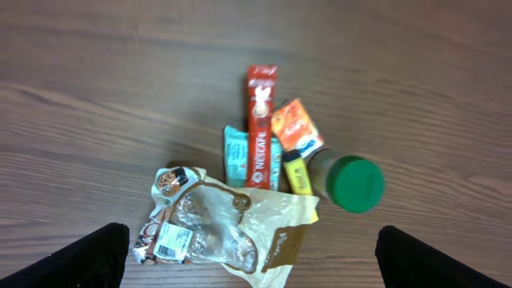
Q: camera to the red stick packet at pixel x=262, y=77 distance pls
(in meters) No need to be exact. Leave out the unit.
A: 0.30
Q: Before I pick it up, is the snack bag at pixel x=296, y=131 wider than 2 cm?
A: yes
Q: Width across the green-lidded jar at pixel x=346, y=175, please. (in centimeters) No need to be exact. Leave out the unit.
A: 6
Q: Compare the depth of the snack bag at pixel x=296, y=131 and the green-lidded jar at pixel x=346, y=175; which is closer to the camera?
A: green-lidded jar
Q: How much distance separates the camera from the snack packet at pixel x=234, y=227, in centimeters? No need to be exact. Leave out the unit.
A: 33
